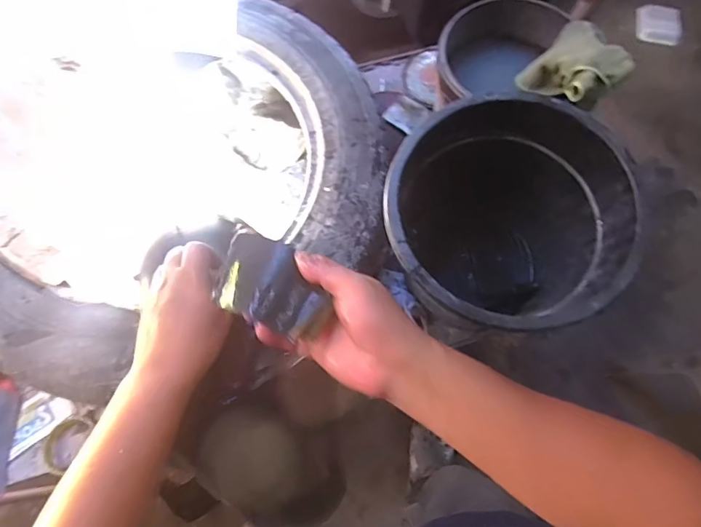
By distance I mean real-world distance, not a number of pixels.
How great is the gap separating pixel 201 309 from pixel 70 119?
18.85 inches

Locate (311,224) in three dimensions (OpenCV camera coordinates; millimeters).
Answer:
(-52, -52, 607)

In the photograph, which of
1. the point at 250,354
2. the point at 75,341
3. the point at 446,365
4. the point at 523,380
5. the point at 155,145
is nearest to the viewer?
the point at 446,365

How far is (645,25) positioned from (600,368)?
159.9 centimetres

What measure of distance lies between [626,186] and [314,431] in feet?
1.555

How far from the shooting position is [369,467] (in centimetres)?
132.4

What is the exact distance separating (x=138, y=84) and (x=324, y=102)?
32.6 centimetres

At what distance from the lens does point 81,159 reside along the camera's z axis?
701mm

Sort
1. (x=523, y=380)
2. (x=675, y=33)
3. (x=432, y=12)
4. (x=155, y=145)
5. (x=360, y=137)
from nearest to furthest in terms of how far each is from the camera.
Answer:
(x=360, y=137) < (x=155, y=145) < (x=523, y=380) < (x=432, y=12) < (x=675, y=33)

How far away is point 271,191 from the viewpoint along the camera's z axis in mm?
788

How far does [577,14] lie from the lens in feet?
5.007

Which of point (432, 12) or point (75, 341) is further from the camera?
point (432, 12)

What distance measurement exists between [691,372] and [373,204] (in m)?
0.982

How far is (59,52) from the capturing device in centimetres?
68.8

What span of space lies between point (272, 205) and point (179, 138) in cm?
20.9

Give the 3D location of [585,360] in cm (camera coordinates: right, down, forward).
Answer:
(72.5, 30.0, 139.0)

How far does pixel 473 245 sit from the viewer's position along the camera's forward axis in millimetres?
782

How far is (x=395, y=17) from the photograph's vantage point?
1731mm

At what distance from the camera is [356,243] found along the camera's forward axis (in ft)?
1.950

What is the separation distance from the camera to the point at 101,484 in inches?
12.08

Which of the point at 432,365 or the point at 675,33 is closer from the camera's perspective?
the point at 432,365

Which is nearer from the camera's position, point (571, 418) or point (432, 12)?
point (571, 418)

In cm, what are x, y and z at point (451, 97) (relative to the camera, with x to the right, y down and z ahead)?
(14.9, -24.6, 66.5)
